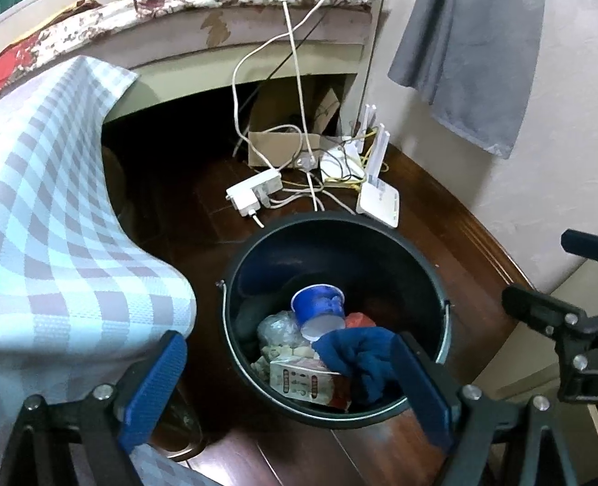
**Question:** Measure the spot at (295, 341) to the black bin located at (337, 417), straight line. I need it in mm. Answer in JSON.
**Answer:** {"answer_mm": 211}

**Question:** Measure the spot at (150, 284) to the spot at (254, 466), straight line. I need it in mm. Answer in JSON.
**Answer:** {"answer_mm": 390}

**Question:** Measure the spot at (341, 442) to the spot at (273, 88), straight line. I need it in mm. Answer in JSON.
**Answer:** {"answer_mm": 914}

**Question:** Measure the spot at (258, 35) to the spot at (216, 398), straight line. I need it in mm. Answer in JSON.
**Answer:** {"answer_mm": 715}

